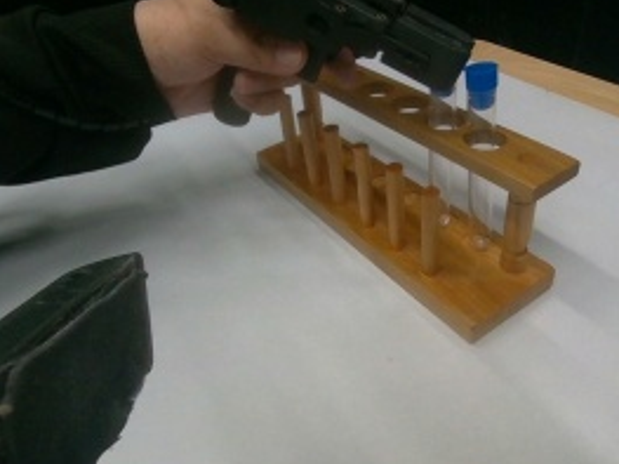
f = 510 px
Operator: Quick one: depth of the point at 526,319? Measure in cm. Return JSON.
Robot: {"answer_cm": 27.5}
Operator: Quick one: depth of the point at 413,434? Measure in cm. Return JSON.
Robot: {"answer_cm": 23.2}
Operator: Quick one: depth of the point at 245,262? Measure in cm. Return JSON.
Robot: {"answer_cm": 34.4}
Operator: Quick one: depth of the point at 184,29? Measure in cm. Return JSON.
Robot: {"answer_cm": 27.8}
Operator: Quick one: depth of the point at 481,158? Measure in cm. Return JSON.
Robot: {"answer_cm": 25.0}
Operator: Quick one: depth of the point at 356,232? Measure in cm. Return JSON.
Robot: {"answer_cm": 32.9}
